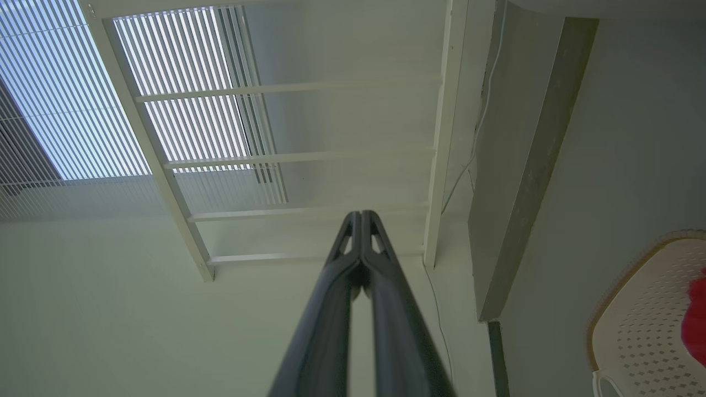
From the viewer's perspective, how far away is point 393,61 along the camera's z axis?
897mm

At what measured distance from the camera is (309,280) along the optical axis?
1.053m

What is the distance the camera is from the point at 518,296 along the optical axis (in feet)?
2.759

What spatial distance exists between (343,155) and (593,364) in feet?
2.231

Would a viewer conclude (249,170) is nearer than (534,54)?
No

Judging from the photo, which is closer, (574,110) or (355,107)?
(574,110)

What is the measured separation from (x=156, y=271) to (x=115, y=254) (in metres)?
0.221

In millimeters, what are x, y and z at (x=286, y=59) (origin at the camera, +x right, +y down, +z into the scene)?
(-220, -462, 891)

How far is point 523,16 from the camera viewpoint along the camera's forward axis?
0.622m

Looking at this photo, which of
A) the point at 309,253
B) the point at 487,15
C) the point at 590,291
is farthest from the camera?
the point at 309,253

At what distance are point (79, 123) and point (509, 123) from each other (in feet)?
5.094

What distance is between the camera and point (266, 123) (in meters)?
0.897

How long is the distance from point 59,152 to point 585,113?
1.833m

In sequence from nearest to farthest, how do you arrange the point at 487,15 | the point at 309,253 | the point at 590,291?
1. the point at 590,291
2. the point at 487,15
3. the point at 309,253

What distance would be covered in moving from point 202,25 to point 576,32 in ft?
3.018

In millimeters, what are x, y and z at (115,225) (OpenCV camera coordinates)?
(-1059, 125, 1166)

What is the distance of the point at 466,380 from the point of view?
0.929 meters

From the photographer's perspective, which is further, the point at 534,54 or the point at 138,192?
the point at 138,192

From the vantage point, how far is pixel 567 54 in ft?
1.721

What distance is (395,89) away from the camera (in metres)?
0.936

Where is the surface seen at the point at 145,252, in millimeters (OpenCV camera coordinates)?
(-880, 232, 1121)

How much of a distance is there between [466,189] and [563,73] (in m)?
0.587

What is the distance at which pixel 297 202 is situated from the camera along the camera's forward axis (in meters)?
1.125
